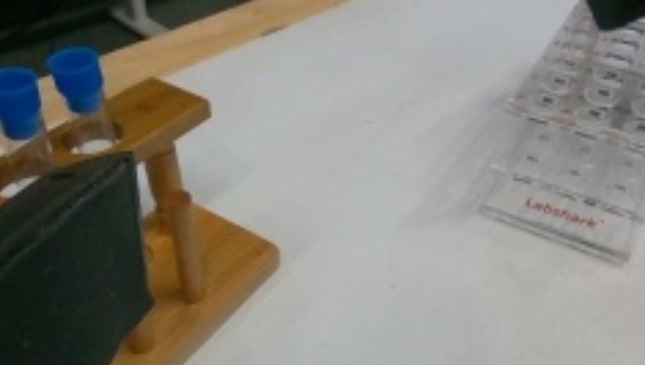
Looking at this photo, what's the depth of the spot at (x=352, y=72), in inches? Leave out the unit.
17.8
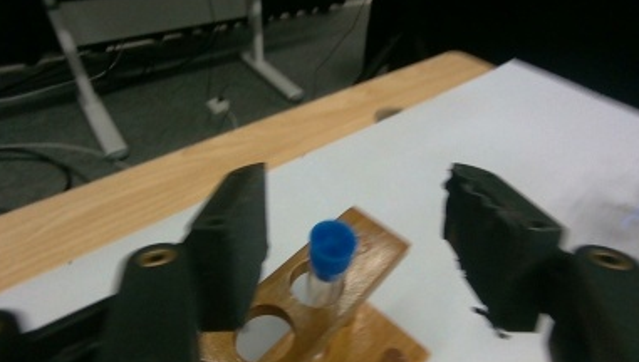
Looking at this photo, what's the depth of the spot at (x=529, y=322), in inches? Leave out the unit.
3.0
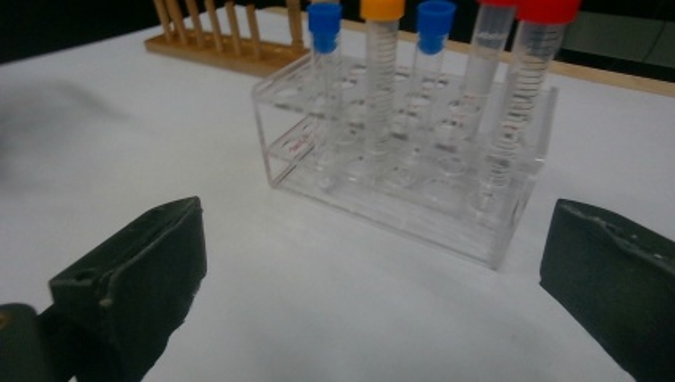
Looking at this photo, what's the depth of the spot at (x=465, y=153), in inches? Leave out the unit.
6.0
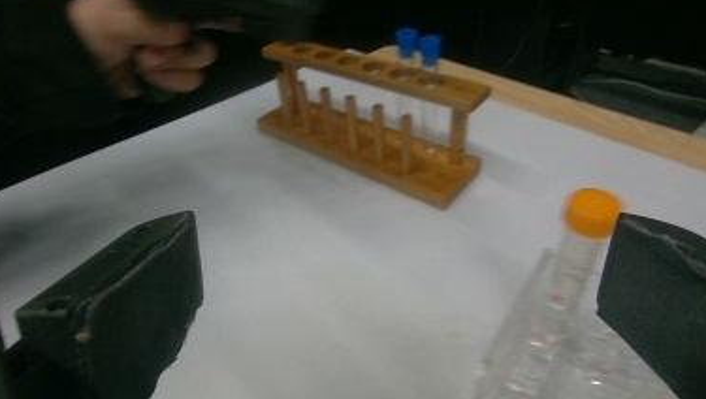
Looking at this photo, what's the depth of the spot at (x=599, y=239), in inches? Leave out the unit.
6.5
